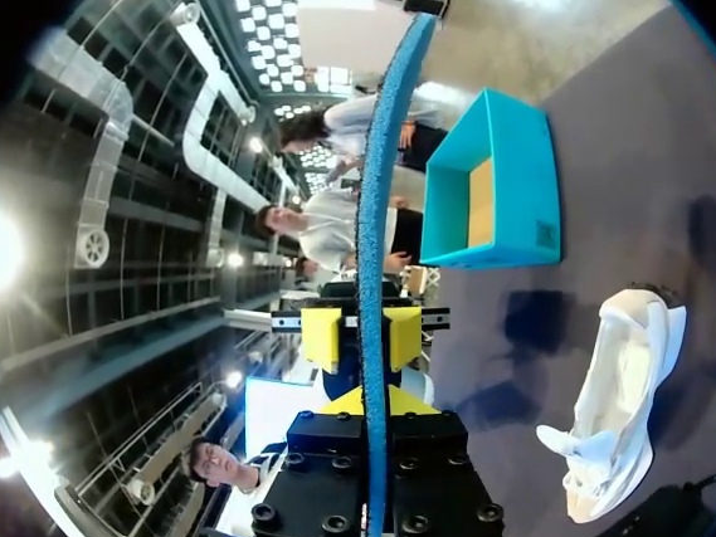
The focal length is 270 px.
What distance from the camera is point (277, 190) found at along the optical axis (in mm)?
7379

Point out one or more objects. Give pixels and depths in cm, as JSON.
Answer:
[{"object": "insole", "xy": [380, 182], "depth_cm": 6.7}]

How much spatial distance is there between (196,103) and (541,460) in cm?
622.7

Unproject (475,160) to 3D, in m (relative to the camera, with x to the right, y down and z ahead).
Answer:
(0.306, -0.297, 0.620)

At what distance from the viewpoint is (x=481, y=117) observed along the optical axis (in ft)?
1.419

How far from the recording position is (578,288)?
0.292 metres

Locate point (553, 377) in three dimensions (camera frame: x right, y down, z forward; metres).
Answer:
(0.309, 0.170, 0.311)

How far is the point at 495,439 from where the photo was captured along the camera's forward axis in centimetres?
41.7

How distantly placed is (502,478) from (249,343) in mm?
7644

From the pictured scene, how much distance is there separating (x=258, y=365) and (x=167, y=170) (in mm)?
5549

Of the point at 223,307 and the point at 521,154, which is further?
the point at 223,307

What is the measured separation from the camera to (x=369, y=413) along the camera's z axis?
0.241ft

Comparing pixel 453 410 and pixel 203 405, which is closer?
pixel 453 410

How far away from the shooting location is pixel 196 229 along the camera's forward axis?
5.505 meters

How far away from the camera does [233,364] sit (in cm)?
658.1

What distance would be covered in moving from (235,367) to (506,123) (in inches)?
309.16

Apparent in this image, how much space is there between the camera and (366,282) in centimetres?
7.2

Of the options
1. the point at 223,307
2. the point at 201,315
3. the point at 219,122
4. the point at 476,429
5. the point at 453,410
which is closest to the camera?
the point at 476,429
